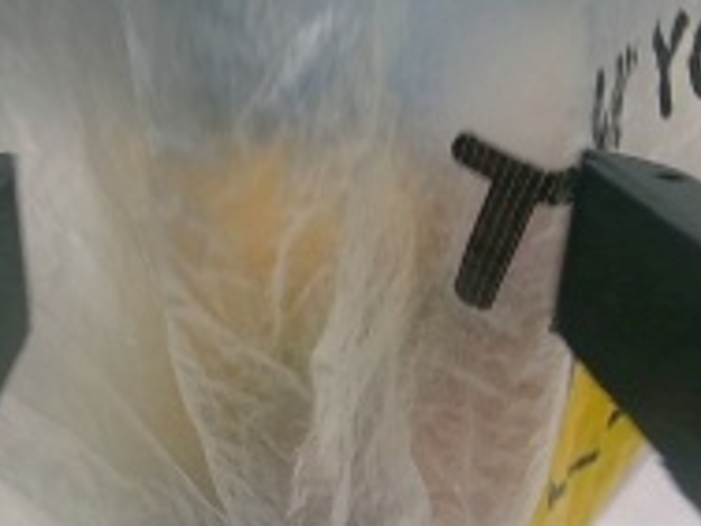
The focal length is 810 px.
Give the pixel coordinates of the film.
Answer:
(292,341)

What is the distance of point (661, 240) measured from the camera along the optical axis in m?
0.10

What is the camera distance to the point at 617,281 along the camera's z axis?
103 millimetres

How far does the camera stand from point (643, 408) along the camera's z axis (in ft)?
0.33

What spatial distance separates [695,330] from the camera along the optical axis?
0.09 metres
